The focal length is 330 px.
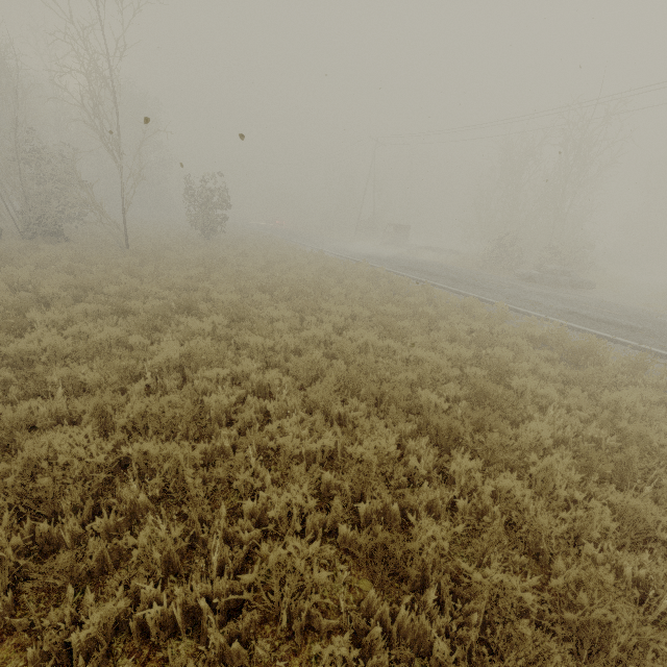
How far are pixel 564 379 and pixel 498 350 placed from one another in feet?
4.75

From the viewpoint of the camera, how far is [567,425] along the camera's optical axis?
5.71 m

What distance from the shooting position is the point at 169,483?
4066mm

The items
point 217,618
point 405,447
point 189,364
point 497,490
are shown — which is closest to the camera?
point 217,618

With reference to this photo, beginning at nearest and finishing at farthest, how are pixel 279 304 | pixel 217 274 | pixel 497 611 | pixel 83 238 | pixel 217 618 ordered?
pixel 217 618 < pixel 497 611 < pixel 279 304 < pixel 217 274 < pixel 83 238

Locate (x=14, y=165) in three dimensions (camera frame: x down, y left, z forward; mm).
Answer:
(-8390, 15924, 16625)

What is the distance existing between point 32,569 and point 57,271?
1249 cm

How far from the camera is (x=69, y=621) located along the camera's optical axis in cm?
246

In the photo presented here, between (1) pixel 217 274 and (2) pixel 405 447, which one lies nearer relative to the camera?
(2) pixel 405 447

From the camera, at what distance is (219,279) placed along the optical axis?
12898mm

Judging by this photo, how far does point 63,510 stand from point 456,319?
10022mm

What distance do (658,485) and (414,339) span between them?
500 cm

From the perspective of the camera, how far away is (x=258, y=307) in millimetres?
10320

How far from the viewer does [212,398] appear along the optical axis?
516cm

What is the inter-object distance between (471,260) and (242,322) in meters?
22.1

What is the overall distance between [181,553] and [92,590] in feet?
2.37

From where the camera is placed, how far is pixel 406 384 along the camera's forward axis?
6.48 m

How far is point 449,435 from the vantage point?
5172 mm

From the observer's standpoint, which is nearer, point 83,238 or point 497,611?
point 497,611

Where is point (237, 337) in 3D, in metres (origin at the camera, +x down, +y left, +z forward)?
(0.09, 2.28, 7.90)

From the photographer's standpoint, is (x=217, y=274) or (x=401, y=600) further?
(x=217, y=274)

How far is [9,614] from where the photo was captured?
2684 millimetres

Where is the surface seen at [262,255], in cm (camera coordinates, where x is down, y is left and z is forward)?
(-477, 438, 2047)
